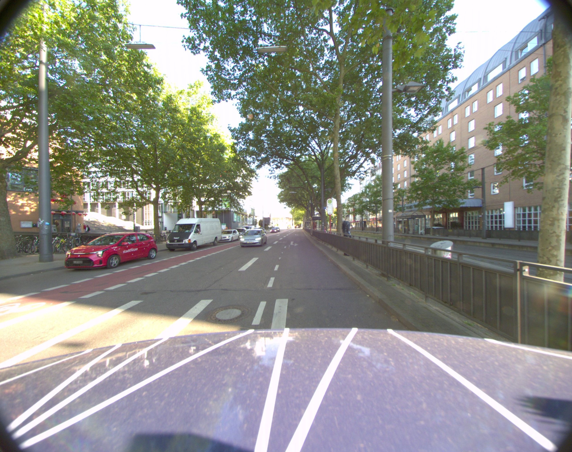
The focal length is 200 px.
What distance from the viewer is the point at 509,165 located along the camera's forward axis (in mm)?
12873

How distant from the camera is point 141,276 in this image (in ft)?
24.2

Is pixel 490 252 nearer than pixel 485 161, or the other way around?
pixel 490 252

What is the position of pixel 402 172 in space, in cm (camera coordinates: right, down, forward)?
(3128, -1499, 5432)

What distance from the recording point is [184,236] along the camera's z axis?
1430 centimetres

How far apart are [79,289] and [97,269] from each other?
7.49 ft

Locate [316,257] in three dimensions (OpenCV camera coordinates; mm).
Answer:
(1505, 1527, 10365)

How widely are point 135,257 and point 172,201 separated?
1004 inches

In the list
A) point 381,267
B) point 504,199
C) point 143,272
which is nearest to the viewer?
point 381,267

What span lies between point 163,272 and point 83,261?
2994 mm

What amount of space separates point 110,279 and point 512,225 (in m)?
41.7

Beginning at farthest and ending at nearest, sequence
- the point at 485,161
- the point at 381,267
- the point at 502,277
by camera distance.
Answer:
the point at 485,161 > the point at 381,267 > the point at 502,277

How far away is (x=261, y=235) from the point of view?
17184 millimetres

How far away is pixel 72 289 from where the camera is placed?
19.8 feet

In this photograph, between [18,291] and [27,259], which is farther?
[27,259]

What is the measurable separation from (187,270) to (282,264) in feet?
13.2

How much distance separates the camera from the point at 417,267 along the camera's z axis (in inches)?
144

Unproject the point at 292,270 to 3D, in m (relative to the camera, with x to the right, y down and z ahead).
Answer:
(0.22, 1.61, 7.67)

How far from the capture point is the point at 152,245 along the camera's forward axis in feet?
35.6

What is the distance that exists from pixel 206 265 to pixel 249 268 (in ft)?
7.71

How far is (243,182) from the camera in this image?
32.1 metres

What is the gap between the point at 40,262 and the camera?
32.1 ft
